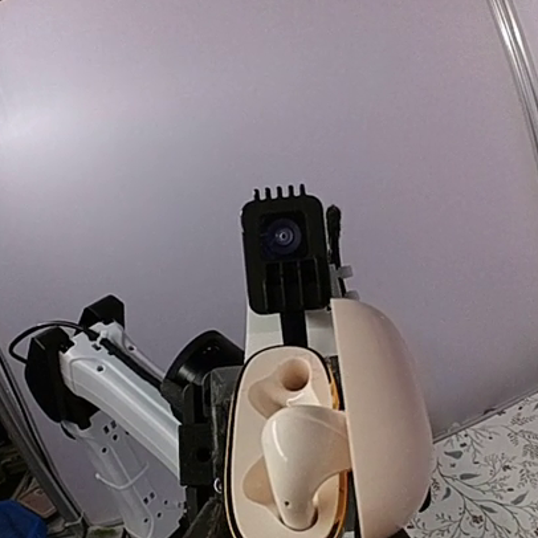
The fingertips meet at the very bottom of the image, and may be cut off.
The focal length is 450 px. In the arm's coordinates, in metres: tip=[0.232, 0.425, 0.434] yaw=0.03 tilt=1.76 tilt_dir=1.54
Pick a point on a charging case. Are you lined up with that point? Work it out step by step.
Charging case: pixel (383, 404)
Spot straight below the gripper: (292, 517)
Gap right in the picture ≈ 0.026 m
Gap up in the picture ≈ -0.015 m (measured parallel to the ground, though from here the point appears above the landing spot)
Picture right, in the arm's axes = (cos(yaw), sin(yaw)) = (cos(0.03), sin(0.03)) = (1.000, 0.030)
Picture up, in the arm's axes = (-sin(yaw), cos(yaw)) = (-0.030, 1.000)
Move = gap right · picture right + gap up · picture up = 0.026 · (1.000, 0.030) + (-0.015) · (-0.030, 1.000) = (0.026, -0.014) m
New position = tip + move = (0.232, 0.425) + (0.026, -0.014) = (0.258, 0.411) m
Distance to move = √(0.026² + (-0.014)²) = 0.030 m
Lined up (within 0.02 m)? 0.030 ≥ 0.02, so no
